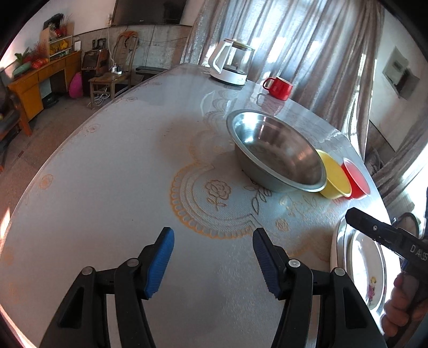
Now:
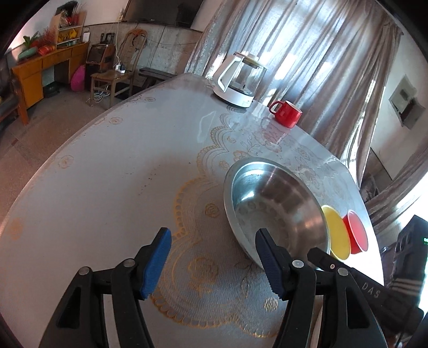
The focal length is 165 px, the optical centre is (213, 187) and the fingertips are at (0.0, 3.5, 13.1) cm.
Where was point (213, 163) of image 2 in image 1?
[217, 121]
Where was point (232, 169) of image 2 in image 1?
[231, 114]
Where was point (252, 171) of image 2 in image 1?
[248, 120]
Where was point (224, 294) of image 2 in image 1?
[238, 210]
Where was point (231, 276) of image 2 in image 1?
[243, 196]
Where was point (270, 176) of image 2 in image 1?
[264, 124]
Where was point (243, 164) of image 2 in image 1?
[237, 113]
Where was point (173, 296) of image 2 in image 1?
[193, 208]
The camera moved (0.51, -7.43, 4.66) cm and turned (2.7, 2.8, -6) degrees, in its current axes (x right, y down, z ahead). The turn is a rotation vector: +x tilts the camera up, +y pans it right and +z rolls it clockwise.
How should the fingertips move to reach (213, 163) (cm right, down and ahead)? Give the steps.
Same point in image 1: (217, 121)
Lens distortion: too large to triangulate
Depth by eye ≈ 26.3 cm
Right of the camera = (x − centre x) × depth / focal length = (213 − 213) × 26.3 / 165 = 0.0 cm
Down from the camera = (y − centre y) × depth / focal length = (163 − 187) × 26.3 / 165 = -3.8 cm
From the fingertips = (right, down, depth) − fingertips = (0.0, -3.8, 26.3) − (0.0, 3.5, 13.1) = (0.0, -7.3, 13.2) cm
If I closed now, would that point be between the fingertips? no
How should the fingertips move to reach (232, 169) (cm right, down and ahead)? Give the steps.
Same point in image 1: (231, 114)
Lens distortion: too large to triangulate
Depth by eye ≈ 18.5 cm
Right of the camera = (x − centre x) × depth / focal length = (232 − 213) × 18.5 / 165 = 2.1 cm
Down from the camera = (y − centre y) × depth / focal length = (169 − 187) × 18.5 / 165 = -2.0 cm
From the fingertips = (right, down, depth) − fingertips = (2.1, -2.0, 18.5) − (0.0, 3.5, 13.1) = (2.1, -5.5, 5.4) cm
If I closed now, would that point be between the fingertips? no
